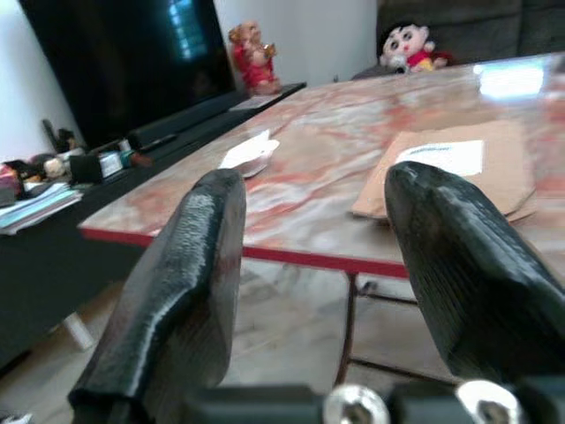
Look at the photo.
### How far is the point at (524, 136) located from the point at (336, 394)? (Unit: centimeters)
About 51.9 cm

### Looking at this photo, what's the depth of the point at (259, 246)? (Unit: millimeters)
About 358 mm

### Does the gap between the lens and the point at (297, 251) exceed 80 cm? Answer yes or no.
No

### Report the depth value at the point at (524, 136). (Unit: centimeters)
About 45.4 cm

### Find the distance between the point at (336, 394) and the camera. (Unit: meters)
About 0.051 m

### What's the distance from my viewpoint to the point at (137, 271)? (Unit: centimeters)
About 6.1 cm

